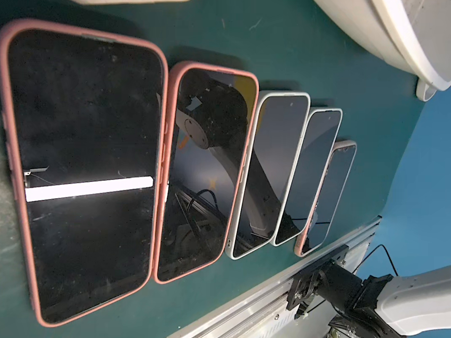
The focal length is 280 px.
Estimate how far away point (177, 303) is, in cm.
25.7
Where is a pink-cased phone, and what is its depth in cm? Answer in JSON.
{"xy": [20, 25], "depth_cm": 10.4}
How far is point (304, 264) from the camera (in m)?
0.463
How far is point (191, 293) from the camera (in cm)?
26.9
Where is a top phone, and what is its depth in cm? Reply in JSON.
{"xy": [82, 81], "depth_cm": 12.6}
